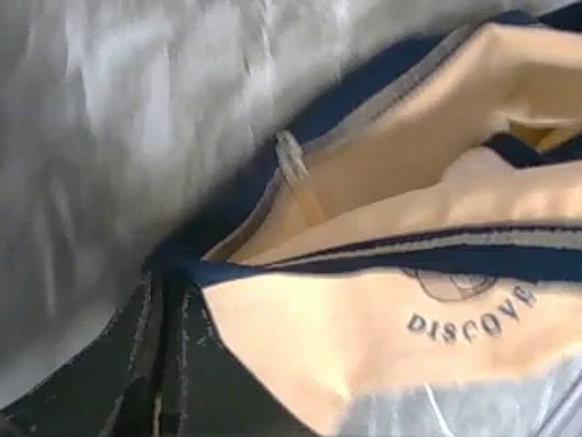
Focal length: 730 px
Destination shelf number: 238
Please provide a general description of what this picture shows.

The picture shows a close view of a peach-coloured fabric item with navy edging and partly visible printed lettering, lying against a shiny grey surface, with a dark object at the lower left.

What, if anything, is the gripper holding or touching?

The dark gripper at the lower left appears to be touching the navy-edged corner of the fabric.

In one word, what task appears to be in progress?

Grasping

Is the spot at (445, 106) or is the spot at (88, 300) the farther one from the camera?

spot at (445, 106)

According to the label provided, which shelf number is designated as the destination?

Shelf number 238

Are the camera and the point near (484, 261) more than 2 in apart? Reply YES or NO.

YES.

